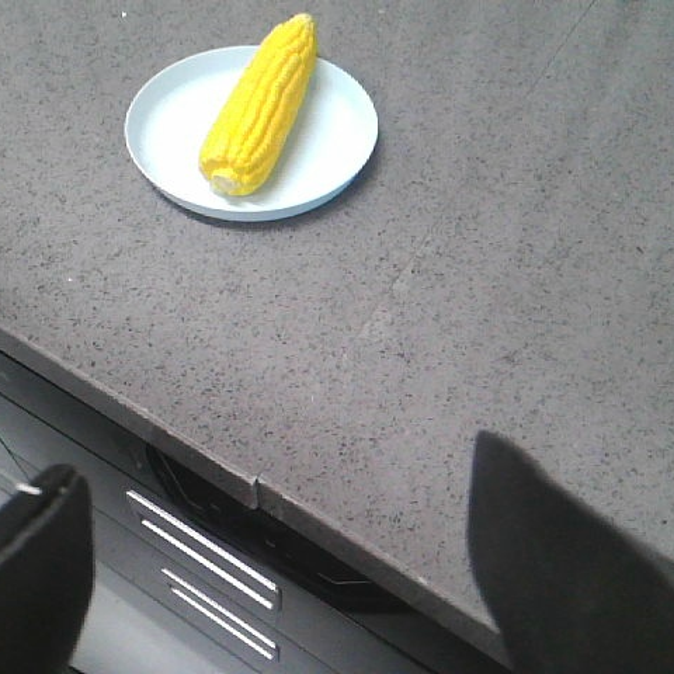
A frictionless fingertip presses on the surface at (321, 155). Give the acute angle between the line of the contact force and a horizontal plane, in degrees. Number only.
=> 86
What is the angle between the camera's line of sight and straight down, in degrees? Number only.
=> 35
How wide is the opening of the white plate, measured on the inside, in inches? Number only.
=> 6.8
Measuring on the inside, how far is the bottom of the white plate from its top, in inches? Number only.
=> 0.7
